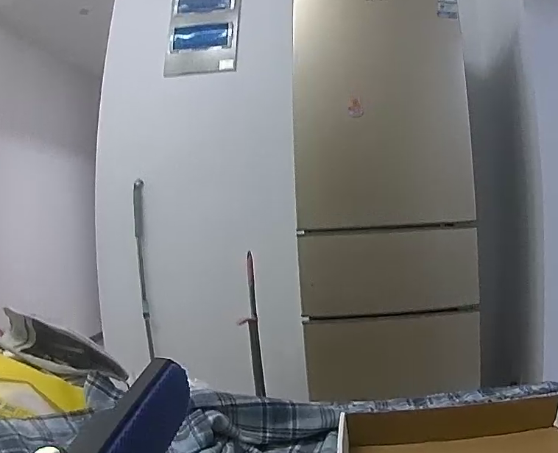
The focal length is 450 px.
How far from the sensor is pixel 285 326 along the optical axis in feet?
5.792

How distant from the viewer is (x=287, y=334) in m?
1.763

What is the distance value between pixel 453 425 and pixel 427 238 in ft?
2.896

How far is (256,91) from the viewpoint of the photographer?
1.814 meters

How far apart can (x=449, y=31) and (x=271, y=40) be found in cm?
82.5

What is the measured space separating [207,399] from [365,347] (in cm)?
87.7

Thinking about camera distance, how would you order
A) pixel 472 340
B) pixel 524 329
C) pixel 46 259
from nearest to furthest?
pixel 472 340 < pixel 524 329 < pixel 46 259

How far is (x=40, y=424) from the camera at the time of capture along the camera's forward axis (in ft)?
1.256

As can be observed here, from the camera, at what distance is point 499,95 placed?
5.165ft

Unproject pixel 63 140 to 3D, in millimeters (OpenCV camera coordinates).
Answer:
(-1826, -693, 3433)

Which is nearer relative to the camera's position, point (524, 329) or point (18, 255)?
point (524, 329)

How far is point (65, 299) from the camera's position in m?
3.332

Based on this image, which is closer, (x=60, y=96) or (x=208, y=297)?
(x=208, y=297)

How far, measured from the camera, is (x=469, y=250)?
47.90 inches

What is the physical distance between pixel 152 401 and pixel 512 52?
67.38 inches

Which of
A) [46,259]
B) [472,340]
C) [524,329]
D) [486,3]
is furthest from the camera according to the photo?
[46,259]

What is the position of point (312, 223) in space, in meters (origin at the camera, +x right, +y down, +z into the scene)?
(0.094, -0.007, 1.270)

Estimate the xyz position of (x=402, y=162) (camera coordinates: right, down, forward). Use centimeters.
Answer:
(34.7, -18.2, 124.4)

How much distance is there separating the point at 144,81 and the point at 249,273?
1016 mm

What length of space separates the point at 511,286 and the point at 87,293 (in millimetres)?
3307

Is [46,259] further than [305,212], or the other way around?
[46,259]

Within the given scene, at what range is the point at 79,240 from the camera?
3.612m

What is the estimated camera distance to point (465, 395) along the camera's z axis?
527mm
